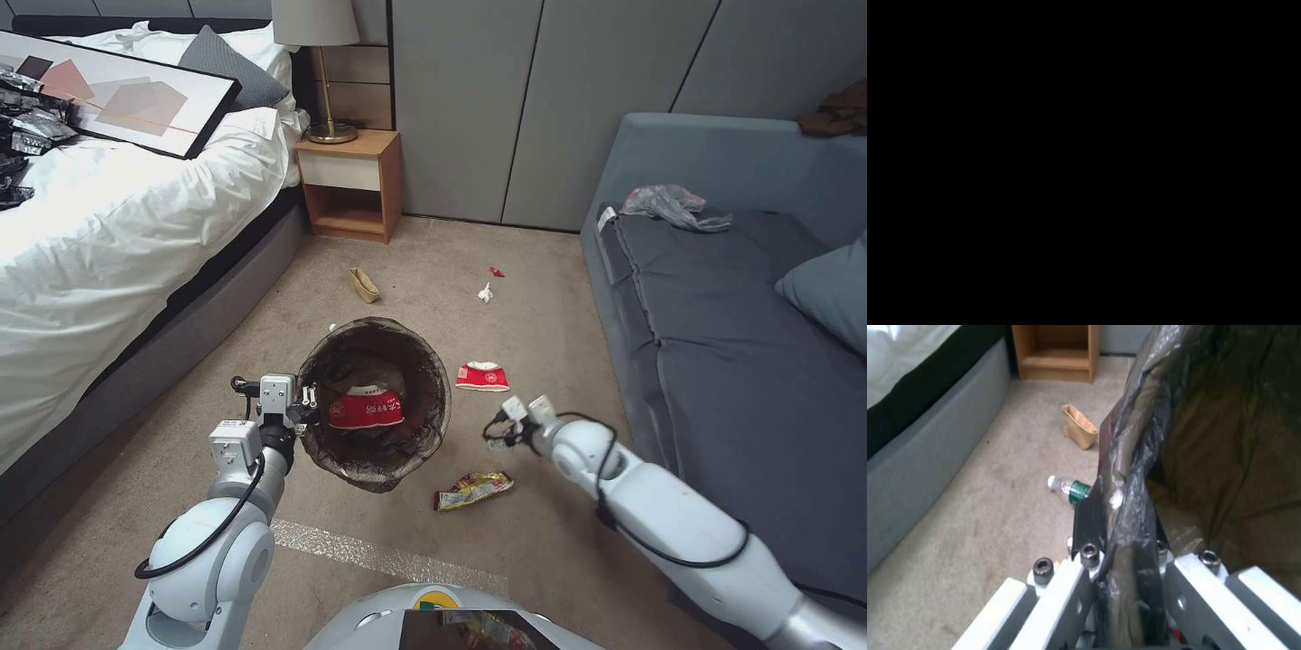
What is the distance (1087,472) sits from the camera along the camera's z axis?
2.671 ft

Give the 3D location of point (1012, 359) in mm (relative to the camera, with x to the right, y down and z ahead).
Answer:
(-363, -491, 1224)

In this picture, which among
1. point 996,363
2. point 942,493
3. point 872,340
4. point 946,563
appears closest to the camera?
point 872,340

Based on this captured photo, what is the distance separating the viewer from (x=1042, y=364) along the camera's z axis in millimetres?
1212

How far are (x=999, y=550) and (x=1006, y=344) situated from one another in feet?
2.467

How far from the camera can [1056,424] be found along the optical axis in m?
0.992

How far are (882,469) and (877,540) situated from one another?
139 millimetres

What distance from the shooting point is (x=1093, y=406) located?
1065 mm

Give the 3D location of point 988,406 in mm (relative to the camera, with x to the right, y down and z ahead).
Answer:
(-382, -243, 963)

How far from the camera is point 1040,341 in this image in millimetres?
1379

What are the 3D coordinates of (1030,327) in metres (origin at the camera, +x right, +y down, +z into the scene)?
(-0.284, -0.638, 1.266)

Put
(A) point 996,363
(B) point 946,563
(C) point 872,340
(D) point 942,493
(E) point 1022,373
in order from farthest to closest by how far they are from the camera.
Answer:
(E) point 1022,373, (A) point 996,363, (D) point 942,493, (B) point 946,563, (C) point 872,340

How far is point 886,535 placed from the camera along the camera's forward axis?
0.636m

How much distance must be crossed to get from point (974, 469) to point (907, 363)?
0.307 meters

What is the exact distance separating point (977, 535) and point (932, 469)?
0.737 ft

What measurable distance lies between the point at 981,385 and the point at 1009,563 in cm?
55.9

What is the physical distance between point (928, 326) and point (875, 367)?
0.174m

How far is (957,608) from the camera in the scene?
1.855ft

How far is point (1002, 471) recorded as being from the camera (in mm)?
839

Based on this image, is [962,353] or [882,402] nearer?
[882,402]

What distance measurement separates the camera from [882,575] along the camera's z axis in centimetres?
61.6

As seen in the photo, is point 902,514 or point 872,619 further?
point 902,514

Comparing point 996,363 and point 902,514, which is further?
point 996,363
